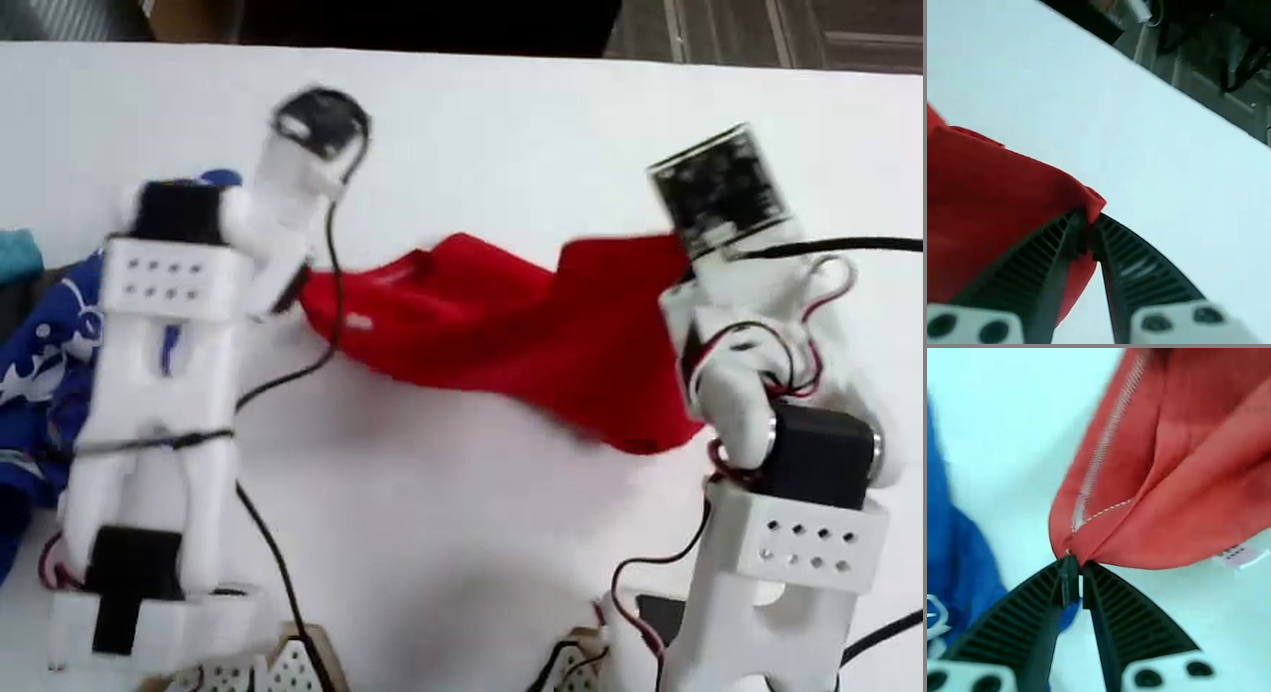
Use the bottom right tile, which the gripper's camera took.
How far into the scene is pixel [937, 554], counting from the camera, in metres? approximately 0.245 m
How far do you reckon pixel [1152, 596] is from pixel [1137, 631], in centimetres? approximately 16.8 cm
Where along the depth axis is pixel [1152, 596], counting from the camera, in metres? approximately 0.252 m
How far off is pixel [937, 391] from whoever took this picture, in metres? approximately 0.252 m
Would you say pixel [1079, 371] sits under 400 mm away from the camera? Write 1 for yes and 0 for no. 1
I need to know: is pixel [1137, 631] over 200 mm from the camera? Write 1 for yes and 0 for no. 0
